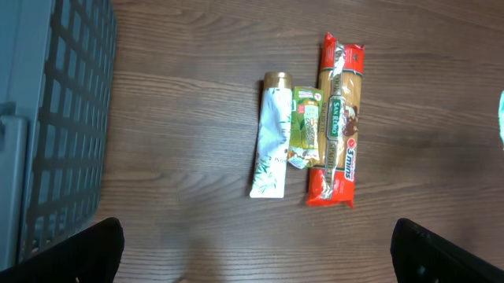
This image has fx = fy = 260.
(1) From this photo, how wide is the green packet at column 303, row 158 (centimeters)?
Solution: 4.4 centimeters
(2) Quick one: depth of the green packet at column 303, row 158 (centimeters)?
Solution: 42.8 centimeters
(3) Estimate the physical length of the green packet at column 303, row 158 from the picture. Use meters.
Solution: 0.140 meters
